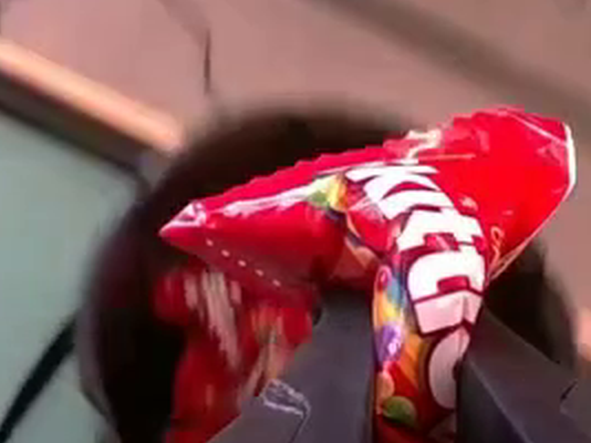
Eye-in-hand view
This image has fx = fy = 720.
Q: What's the z-distance of the surface at (421,266) from the camera?
A. 9cm
B. 3cm
C. 5cm
D. 1cm
A: A
Q: what depth is the surface at (54,253) at
A. 37cm
B. 63cm
A: A
Q: Can you measure the surface at (554,406) to the surface at (27,359)?
A. 12cm
B. 20cm
C. 32cm
A: C
Q: dist the surface at (65,111) to the surface at (395,346)?
A. 73cm
B. 17cm
C. 35cm
A: C
